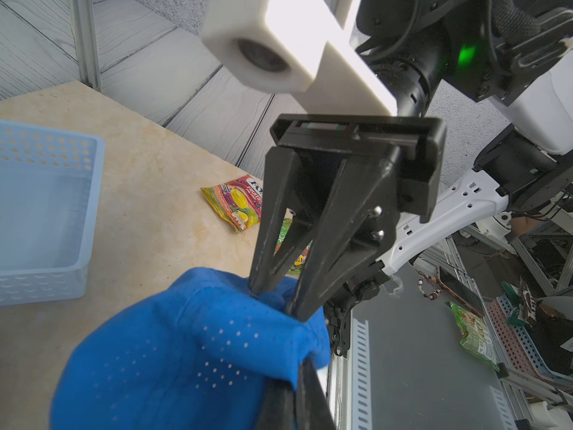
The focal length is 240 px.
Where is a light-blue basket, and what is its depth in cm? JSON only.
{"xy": [18, 175], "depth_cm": 38.2}
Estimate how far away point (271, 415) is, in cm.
6.3
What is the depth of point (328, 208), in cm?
11.8
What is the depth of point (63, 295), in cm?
30.3
